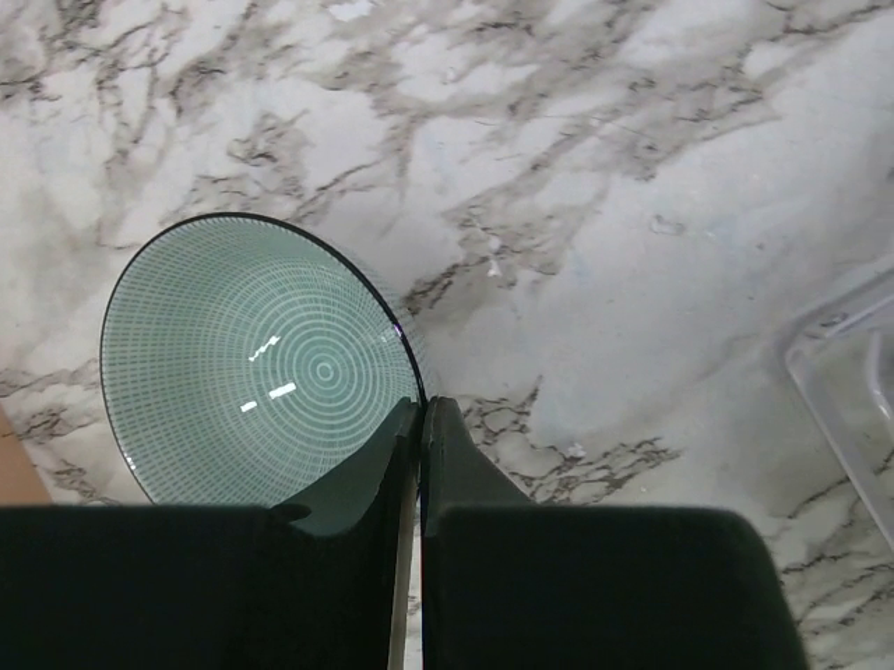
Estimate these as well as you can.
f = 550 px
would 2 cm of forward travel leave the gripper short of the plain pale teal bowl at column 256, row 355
Yes.
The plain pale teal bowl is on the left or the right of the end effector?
Left.
